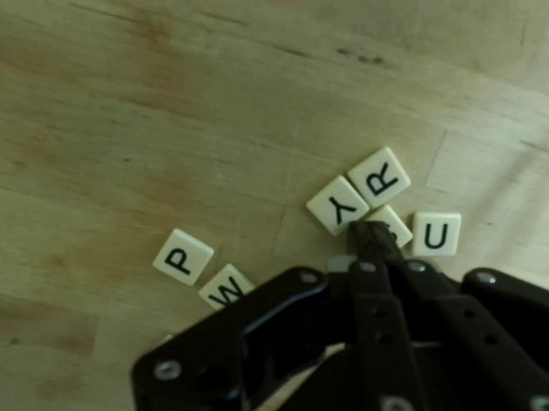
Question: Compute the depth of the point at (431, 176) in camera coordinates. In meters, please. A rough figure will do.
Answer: Somewhere near 0.17 meters.

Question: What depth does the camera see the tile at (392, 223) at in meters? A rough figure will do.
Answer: 0.17 meters, roughly.

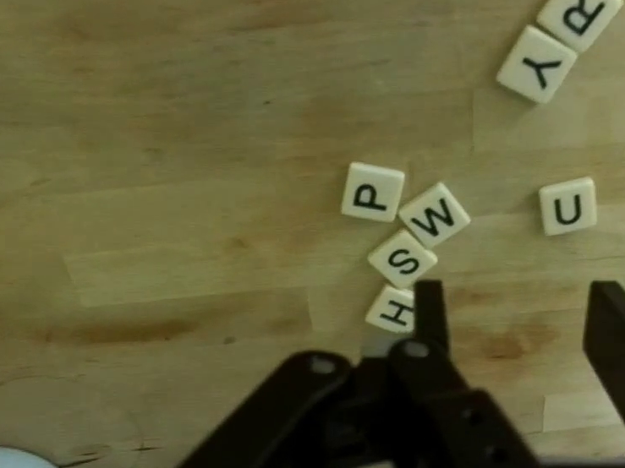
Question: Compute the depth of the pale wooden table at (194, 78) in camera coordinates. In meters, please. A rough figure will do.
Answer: Somewhere near 0.20 meters.

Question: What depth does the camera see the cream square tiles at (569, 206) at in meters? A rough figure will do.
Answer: 0.21 meters, roughly.

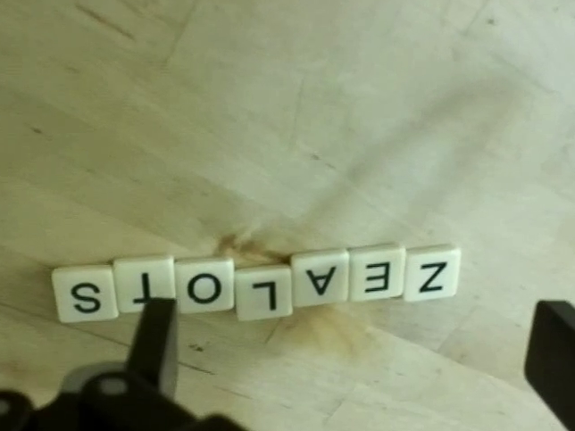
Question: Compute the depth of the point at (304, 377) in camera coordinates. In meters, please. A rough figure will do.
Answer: Somewhere near 0.24 meters.

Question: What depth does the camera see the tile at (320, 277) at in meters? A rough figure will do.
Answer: 0.22 meters, roughly.

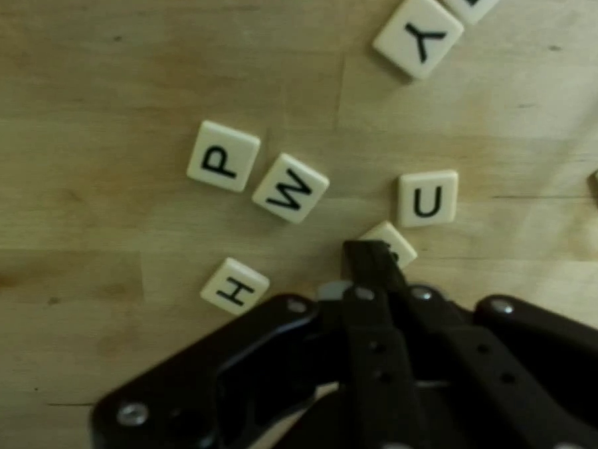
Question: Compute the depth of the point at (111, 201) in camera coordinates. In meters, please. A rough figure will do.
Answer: Somewhere near 0.16 meters.

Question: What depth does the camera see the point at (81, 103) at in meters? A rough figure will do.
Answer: 0.14 meters, roughly.

